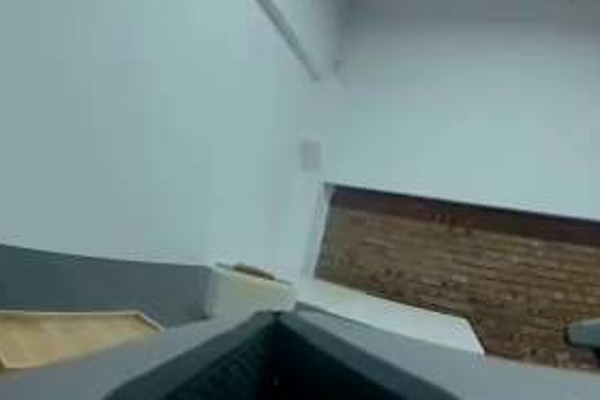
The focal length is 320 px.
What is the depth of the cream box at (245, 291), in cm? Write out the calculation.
Physical size ≈ 18.6 cm
Edge pixels: (208, 291), (294, 291)
Size in pixels = 294 − 208 = 86 px
Depth = focal length × physical size / size in pixels = 320 × 18.6 / 86 = 69.2 cm
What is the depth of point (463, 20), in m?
1.862
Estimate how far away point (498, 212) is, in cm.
158.1
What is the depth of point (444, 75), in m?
1.829
